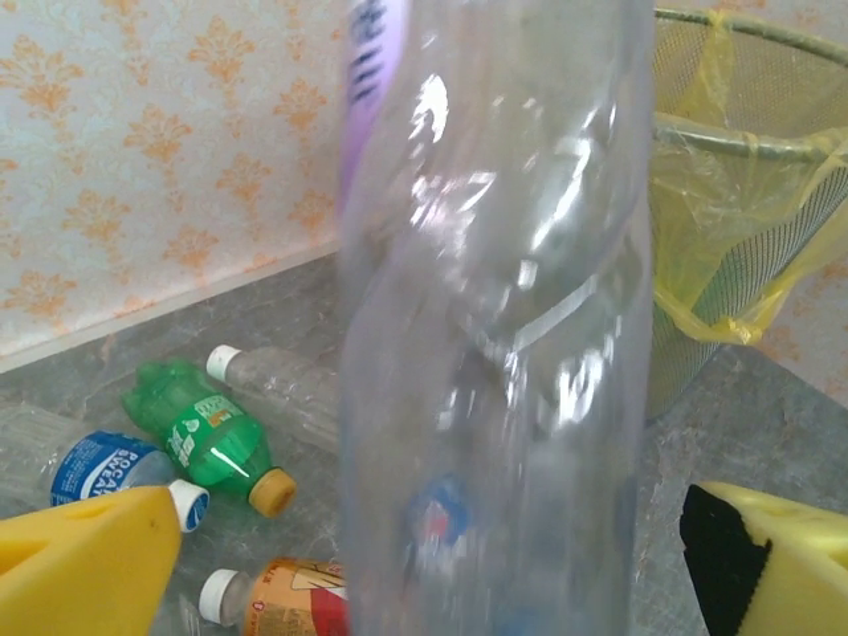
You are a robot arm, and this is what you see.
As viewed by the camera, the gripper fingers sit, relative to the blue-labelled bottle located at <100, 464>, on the right.
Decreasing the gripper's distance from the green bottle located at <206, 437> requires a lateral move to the left.
